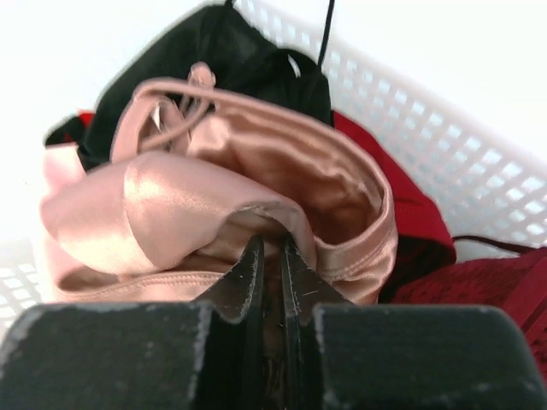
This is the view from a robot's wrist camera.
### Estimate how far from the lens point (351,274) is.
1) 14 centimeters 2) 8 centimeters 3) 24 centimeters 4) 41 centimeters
1)

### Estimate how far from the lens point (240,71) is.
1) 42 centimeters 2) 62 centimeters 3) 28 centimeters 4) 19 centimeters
4)

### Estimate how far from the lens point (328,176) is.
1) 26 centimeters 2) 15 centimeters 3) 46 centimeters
2)

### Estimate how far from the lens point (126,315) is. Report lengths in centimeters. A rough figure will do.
3 centimeters

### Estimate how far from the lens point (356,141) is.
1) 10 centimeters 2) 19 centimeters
2)

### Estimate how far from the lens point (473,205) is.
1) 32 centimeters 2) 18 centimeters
2)

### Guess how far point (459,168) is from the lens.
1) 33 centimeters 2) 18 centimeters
2)

